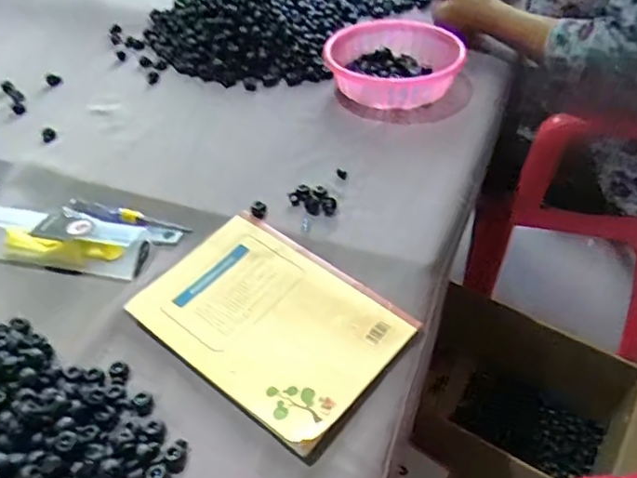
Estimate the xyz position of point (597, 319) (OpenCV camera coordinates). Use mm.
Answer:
(621, 179, 1253)

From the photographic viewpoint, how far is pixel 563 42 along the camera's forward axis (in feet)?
2.32

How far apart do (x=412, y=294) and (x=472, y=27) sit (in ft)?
1.64

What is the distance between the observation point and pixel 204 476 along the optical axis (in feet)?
1.29

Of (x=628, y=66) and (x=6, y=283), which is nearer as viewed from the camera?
(x=6, y=283)

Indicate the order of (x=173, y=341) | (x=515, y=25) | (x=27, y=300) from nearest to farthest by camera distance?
(x=173, y=341) → (x=27, y=300) → (x=515, y=25)

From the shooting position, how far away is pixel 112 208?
0.59 meters

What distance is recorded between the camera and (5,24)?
2.902 feet

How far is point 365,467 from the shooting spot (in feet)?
1.29

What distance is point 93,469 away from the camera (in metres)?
0.38

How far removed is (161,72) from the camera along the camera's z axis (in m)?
0.81

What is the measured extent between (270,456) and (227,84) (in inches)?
20.35

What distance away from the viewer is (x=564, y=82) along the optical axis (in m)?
0.73

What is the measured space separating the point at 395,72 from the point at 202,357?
1.532 feet

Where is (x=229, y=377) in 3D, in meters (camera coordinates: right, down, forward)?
(-0.069, 0.106, 0.441)

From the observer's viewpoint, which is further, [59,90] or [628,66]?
[59,90]

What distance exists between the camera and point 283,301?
0.49 meters

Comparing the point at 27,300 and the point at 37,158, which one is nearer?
the point at 27,300

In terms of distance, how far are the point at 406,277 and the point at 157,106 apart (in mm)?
419

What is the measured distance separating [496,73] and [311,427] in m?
0.58

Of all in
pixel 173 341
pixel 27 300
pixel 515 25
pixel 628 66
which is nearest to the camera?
pixel 173 341

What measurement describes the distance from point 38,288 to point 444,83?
497mm

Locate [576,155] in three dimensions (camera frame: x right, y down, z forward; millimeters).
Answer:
(363, -117, 797)
